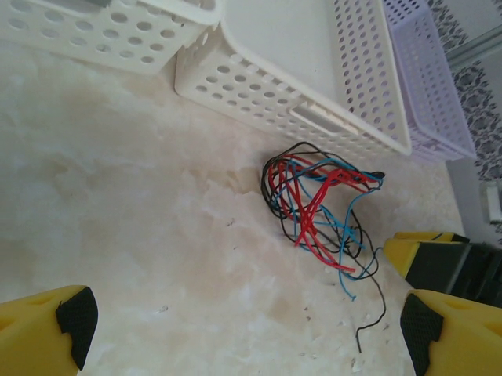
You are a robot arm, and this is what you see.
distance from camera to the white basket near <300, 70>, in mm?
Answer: 382
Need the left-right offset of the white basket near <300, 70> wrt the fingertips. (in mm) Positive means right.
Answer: +65
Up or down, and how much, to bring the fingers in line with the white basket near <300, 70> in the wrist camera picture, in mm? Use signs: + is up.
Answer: +39
